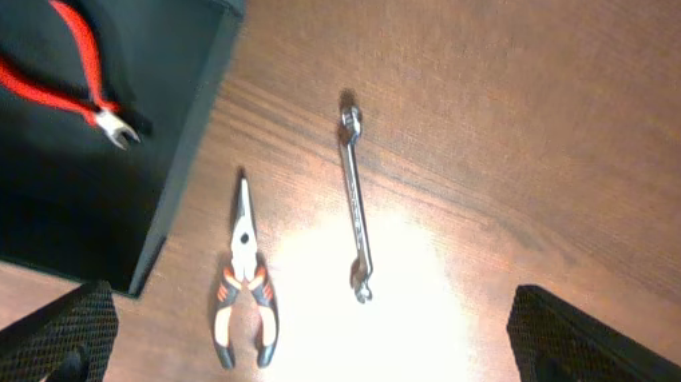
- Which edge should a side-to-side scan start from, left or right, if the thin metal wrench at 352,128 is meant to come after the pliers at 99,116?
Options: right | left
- left
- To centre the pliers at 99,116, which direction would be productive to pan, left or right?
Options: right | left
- left
